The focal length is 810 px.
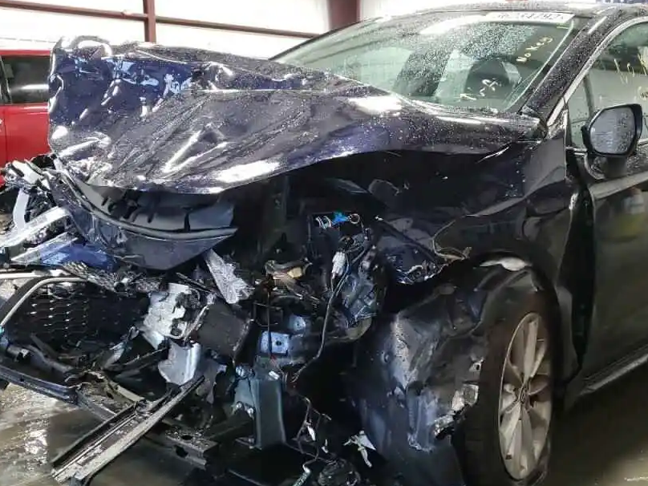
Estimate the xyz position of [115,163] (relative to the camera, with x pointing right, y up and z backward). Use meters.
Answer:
(-0.56, 0.21, -2.24)

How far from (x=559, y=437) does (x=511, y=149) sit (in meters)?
1.27

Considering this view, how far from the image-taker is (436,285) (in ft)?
7.40

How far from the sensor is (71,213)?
100 inches

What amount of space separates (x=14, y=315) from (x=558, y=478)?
1829mm

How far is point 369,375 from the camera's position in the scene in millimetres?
2261

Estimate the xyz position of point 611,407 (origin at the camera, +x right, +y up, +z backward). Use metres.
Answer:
(1.19, -0.67, -3.26)

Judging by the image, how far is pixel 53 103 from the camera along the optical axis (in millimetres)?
2726

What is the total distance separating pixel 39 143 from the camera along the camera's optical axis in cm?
838

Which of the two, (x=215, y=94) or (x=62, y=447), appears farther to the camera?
(x=62, y=447)

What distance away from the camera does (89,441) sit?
223cm

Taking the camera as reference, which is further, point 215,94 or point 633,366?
point 633,366

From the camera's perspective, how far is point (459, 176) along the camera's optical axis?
2.18 m

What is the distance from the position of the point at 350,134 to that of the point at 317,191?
24 centimetres

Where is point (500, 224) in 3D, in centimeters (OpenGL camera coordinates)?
(50, 5, -227)

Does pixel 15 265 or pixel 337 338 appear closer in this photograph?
pixel 337 338

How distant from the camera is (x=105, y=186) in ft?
7.25

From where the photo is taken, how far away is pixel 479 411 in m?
2.20

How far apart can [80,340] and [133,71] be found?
34.8 inches

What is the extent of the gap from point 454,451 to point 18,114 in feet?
23.5

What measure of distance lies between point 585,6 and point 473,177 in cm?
124
